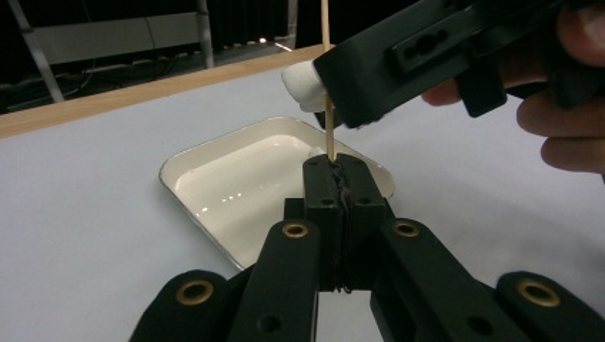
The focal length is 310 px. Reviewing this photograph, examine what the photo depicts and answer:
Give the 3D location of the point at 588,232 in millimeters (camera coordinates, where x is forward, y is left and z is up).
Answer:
(250, -233, -50)

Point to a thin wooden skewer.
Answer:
(328, 128)

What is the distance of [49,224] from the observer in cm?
21.8

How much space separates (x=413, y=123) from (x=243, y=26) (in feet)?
7.22

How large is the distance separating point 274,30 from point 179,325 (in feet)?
8.79

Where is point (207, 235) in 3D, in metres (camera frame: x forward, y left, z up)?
(0.199, 0.061, -0.041)

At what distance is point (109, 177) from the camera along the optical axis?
26.1 cm

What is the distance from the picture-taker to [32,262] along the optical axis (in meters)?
0.20

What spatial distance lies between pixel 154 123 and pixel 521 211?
1.192ft

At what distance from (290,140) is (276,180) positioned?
0.211 feet

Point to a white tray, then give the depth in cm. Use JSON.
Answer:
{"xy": [214, 187], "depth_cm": 25.8}

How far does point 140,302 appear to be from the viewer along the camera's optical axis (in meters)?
0.18

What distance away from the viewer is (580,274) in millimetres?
218

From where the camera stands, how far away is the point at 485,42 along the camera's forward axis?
0.283ft

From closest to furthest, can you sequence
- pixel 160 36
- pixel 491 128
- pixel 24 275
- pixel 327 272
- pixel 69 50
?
pixel 327 272, pixel 24 275, pixel 491 128, pixel 69 50, pixel 160 36

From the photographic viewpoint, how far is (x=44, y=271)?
19.1 cm

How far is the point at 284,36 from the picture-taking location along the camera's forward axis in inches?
100.34

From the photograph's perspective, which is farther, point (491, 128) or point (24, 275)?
point (491, 128)
